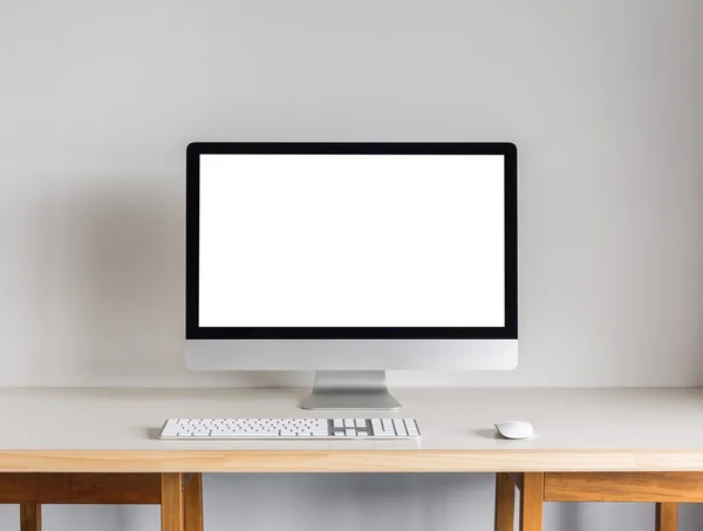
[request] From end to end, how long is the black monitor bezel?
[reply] about 0.63 m
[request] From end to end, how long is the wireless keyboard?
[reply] about 0.44 m
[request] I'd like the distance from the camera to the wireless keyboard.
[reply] about 2.01 m
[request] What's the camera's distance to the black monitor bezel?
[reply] about 2.21 m
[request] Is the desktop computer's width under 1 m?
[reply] yes
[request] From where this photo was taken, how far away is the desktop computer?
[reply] about 2.22 m
